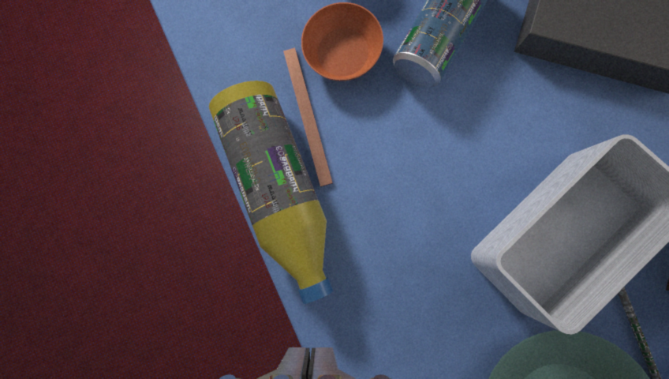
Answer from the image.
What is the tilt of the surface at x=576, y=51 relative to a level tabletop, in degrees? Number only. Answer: 90
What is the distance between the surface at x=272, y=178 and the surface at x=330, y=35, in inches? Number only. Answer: 7.3
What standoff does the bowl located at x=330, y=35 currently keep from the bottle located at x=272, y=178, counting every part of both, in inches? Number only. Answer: 1.7
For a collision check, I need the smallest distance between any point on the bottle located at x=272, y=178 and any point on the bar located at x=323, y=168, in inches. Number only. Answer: 0.6
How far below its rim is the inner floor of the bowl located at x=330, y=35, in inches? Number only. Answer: 0.9
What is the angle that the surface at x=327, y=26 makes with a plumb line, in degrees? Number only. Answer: 37
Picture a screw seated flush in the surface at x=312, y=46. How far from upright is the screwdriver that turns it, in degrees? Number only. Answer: 55
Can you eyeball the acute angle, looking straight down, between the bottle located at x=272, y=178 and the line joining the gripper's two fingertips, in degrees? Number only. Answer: 68
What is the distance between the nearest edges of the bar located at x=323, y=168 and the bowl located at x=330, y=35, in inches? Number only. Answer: 0.6
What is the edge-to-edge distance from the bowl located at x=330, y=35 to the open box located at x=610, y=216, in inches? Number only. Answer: 7.9
